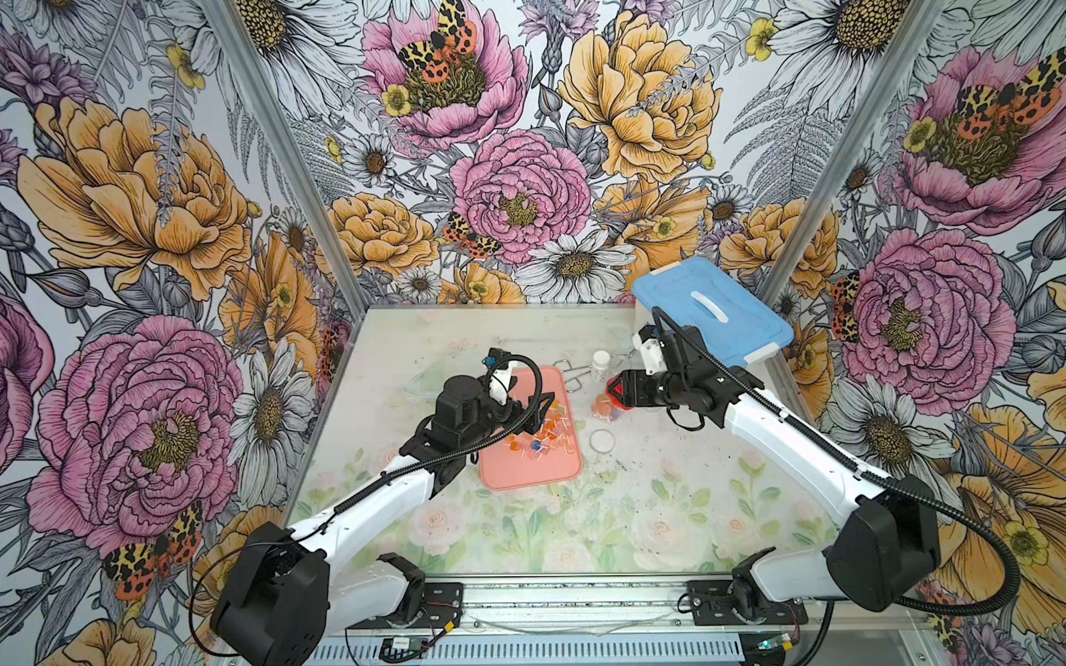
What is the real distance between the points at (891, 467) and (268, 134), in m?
1.406
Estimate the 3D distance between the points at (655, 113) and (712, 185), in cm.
22.9
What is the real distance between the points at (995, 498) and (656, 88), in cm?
89.8
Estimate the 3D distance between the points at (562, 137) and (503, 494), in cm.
77.6
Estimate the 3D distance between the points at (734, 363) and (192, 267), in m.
1.001
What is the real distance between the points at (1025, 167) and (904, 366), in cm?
35.4
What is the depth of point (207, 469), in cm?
71.0
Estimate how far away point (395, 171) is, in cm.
96.6
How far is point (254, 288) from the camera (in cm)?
82.4
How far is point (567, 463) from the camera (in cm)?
92.8
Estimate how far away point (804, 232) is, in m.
1.057
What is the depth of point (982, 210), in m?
0.649
